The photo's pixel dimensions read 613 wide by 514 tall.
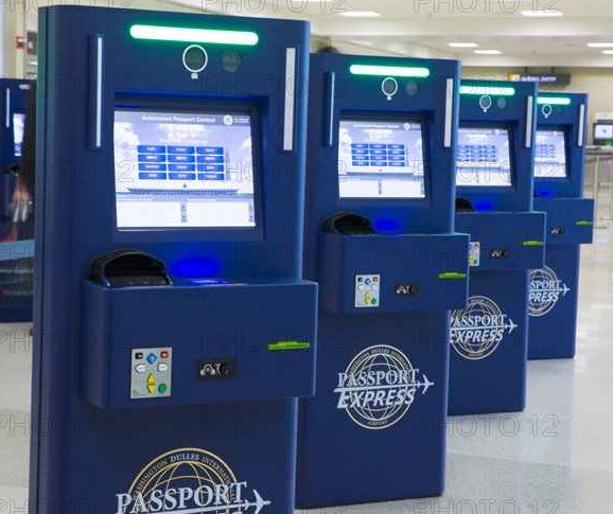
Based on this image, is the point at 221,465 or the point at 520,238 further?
the point at 520,238

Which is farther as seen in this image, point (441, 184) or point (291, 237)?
point (441, 184)

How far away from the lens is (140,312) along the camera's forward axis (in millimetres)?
2029

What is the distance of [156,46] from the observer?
2.14 metres

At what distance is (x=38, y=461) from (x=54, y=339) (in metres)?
0.29

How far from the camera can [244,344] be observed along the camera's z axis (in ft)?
6.98

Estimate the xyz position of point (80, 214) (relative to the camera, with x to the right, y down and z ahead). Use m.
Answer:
(-0.48, -0.09, 2.11)

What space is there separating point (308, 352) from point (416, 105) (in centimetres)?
123

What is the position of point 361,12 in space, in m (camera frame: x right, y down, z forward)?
(0.93, -4.16, 16.93)

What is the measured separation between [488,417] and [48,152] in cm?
276

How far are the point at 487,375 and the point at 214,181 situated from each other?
7.99ft

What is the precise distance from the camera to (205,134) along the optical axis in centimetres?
225

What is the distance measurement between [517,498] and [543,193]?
260 cm

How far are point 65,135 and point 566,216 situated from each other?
3.88 meters

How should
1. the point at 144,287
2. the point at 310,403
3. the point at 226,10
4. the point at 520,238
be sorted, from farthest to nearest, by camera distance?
the point at 226,10
the point at 520,238
the point at 310,403
the point at 144,287

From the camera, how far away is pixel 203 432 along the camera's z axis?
229cm

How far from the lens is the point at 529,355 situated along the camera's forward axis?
18.6 feet

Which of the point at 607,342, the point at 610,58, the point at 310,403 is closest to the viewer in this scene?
the point at 310,403

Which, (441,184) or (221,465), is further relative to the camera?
(441,184)

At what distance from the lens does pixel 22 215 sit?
6193 mm

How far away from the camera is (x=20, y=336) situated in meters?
5.90

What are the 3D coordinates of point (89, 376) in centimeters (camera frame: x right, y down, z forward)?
(-46, 25, 211)

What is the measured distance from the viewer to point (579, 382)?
514 cm
